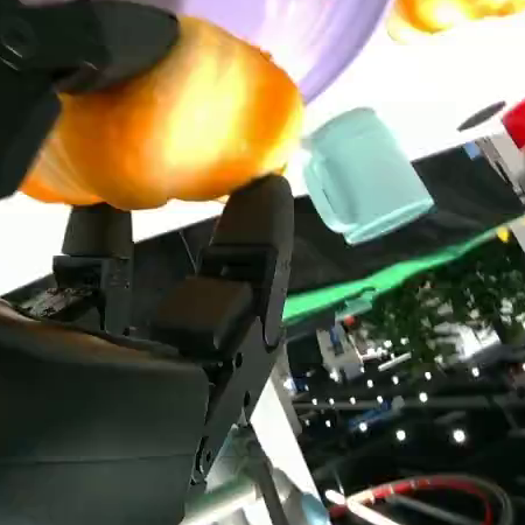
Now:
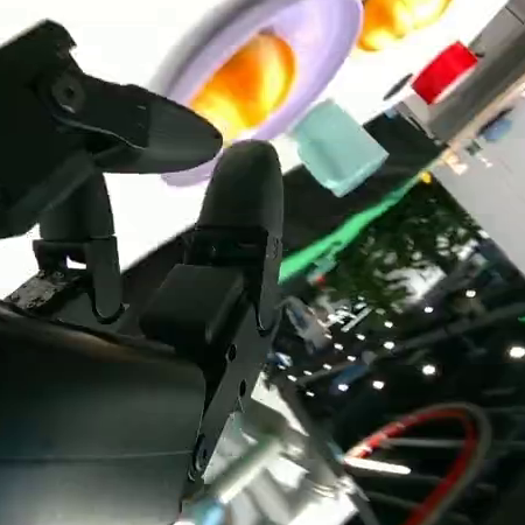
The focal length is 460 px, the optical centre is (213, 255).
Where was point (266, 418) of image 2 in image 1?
[248, 458]
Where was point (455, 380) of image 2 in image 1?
[485, 456]
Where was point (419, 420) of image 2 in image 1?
[435, 486]
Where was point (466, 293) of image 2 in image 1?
[521, 366]
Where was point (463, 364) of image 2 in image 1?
[499, 441]
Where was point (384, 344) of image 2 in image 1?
[418, 395]
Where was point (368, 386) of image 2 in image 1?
[389, 433]
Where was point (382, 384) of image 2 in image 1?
[404, 436]
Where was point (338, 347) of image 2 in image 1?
[369, 383]
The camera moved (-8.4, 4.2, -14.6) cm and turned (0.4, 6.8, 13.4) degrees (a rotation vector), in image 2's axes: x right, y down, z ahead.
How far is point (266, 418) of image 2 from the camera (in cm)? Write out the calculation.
Match in image 1: (248, 458)
Lens distortion: small
Corrected for the turn = (248, 458) rotated by (-0.4, -6.8, -13.4) degrees = (240, 453)
Disparity in y = 453 - 418 = 35 px
Pixels from centre = 453 - 255 = 198 px
Depth = (focal length · move down - pixels from centre · move ahead) / disparity = (460 · 4.2 - 198 · (-14.6)) / 35 = (1932 - (-2890.8)) / 35 = 4822.8 / 35 = 137.8 cm
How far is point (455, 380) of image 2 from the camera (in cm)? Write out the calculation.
Match in image 1: (485, 456)
Lens distortion: small
Corrected for the turn = (485, 456) rotated by (-0.4, -6.8, -13.4) degrees = (453, 388)
Disparity in y = 388 - 380 = 8 px, too small to triangulate
Estimated depth ≈ 454.5 cm
